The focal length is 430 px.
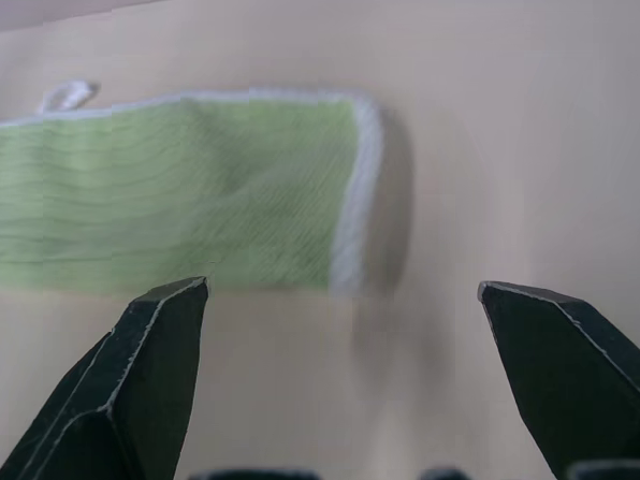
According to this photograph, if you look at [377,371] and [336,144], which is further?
[336,144]

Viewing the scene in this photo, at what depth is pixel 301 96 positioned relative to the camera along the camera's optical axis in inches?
7.87

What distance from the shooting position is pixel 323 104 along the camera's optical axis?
0.635ft

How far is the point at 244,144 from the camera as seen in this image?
193 millimetres

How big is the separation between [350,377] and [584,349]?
8.4 cm

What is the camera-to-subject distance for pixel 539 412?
0.079 metres

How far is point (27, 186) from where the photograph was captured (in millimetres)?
227

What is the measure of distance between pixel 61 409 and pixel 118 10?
337mm

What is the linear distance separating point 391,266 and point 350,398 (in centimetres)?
4.7

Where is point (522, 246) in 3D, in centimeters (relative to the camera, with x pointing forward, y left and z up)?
(14.4, -6.8, -0.2)

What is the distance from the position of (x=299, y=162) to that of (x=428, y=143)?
53 millimetres

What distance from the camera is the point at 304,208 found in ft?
0.551

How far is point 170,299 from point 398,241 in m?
0.098

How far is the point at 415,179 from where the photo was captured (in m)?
0.166

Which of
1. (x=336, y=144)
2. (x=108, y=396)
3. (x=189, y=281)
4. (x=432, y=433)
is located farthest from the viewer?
(x=336, y=144)

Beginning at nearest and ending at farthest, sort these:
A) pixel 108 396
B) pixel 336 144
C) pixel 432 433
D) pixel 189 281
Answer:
pixel 108 396, pixel 189 281, pixel 432 433, pixel 336 144

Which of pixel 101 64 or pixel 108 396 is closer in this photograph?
pixel 108 396

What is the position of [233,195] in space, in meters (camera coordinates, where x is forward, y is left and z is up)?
(0.180, 0.037, 0.019)

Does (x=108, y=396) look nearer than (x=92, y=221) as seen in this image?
Yes

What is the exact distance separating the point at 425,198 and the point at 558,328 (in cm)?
9.3

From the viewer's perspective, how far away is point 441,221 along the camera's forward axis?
0.156 meters

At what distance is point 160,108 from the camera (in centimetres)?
21.8

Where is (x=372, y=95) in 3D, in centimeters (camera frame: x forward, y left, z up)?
(19.0, -2.3, 6.4)
